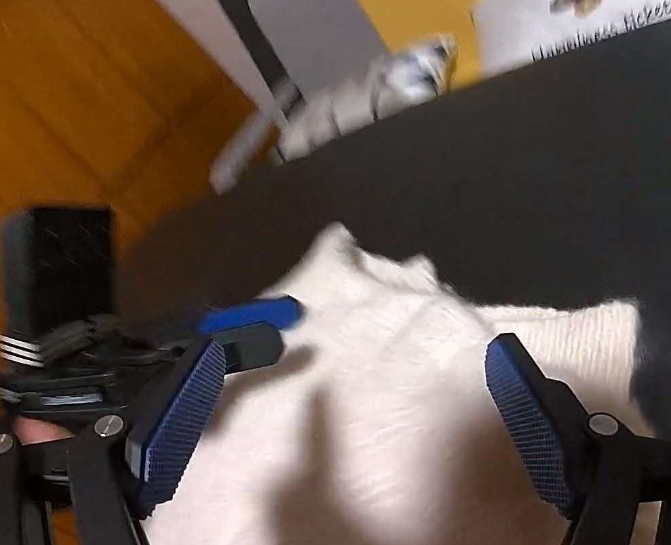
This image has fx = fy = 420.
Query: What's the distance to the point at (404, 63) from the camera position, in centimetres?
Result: approx. 85.3 cm
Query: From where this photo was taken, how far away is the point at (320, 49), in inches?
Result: approx. 43.9 in
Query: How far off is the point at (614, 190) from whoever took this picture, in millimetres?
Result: approx. 206 mm
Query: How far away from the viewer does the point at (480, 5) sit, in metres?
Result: approx. 0.722 m
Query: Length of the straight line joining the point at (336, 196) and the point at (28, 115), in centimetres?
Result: approx. 132.6 cm
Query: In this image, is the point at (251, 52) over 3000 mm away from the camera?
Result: no
